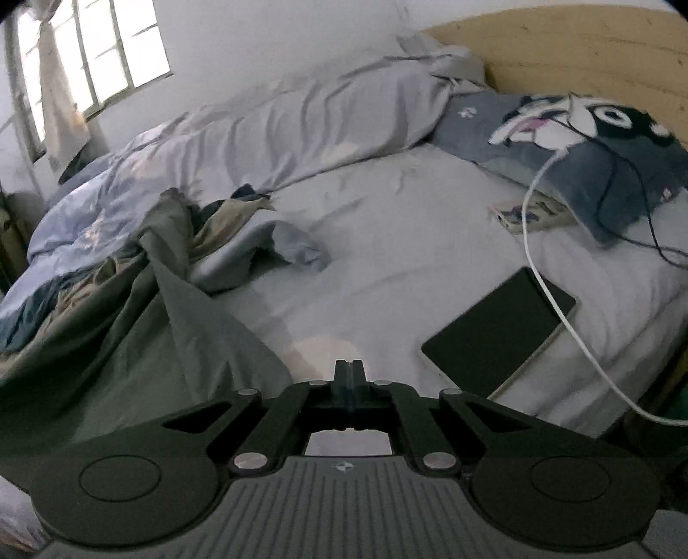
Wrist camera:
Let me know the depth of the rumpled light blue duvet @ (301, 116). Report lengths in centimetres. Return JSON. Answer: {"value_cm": 87.3}
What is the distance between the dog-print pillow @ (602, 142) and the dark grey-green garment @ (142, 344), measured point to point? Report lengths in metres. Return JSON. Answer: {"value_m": 0.680}
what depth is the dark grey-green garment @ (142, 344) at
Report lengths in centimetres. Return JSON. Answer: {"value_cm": 35.4}
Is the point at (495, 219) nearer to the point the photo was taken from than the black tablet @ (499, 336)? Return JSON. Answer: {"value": false}
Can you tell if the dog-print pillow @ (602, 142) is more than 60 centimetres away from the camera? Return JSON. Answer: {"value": false}
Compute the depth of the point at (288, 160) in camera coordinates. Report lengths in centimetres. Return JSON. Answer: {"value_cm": 83.9}
